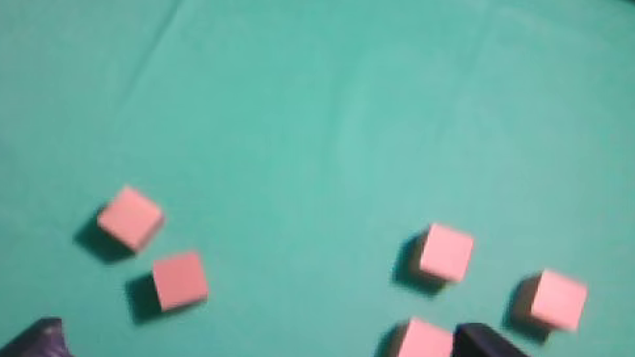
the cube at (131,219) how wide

I'd say 3.2 cm.

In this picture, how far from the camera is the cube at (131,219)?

The cube at (131,219) sits about 39.5 cm away.

